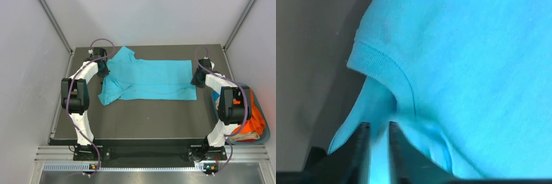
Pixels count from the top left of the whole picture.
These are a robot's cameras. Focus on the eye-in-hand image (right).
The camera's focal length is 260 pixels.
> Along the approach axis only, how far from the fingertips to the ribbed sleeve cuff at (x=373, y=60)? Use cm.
About 3.4 centimeters.
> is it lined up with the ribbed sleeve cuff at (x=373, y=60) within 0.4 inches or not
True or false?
False.
